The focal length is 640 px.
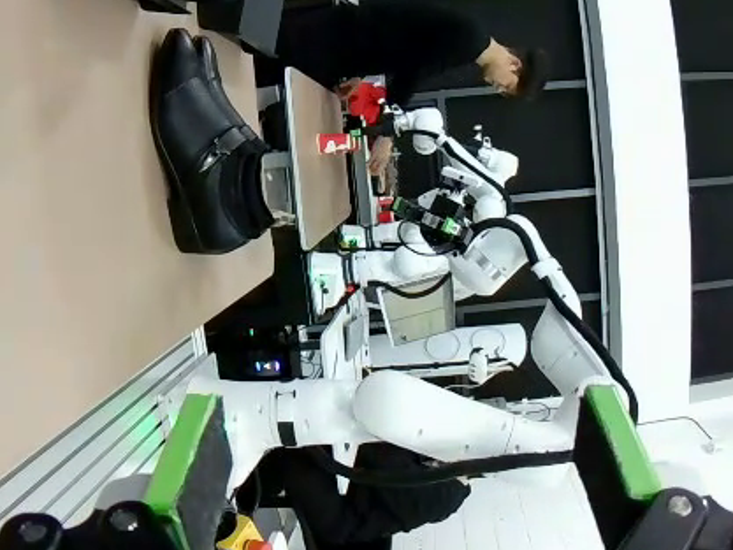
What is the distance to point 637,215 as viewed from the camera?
4.33 meters

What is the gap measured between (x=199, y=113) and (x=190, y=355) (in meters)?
0.51

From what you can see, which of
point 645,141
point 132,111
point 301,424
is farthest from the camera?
point 645,141

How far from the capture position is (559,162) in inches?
180.52

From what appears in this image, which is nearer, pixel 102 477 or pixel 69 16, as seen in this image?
pixel 69 16

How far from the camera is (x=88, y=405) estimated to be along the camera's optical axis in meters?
0.51

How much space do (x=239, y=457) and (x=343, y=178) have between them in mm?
2296

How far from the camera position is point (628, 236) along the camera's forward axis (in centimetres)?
437.0

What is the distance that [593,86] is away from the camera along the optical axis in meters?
4.39

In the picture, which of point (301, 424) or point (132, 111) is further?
point (301, 424)

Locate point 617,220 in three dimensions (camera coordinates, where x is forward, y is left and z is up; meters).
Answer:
(4.364, -1.820, 0.380)

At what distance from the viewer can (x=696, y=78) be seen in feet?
13.29

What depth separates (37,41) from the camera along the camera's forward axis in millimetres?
451

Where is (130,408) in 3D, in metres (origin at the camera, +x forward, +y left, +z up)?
(0.849, 0.333, -0.191)

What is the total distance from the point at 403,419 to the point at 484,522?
300.5 centimetres

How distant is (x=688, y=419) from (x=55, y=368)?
15.149 feet

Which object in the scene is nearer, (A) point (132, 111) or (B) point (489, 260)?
(A) point (132, 111)

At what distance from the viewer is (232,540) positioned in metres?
1.04

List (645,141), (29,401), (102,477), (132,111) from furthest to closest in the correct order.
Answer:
(645,141), (102,477), (132,111), (29,401)

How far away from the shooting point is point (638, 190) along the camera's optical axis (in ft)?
14.08

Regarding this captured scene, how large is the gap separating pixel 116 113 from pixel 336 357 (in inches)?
74.44

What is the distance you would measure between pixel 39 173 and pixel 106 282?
0.14 metres

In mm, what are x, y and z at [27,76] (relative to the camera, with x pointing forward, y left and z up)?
(440, 272, 152)
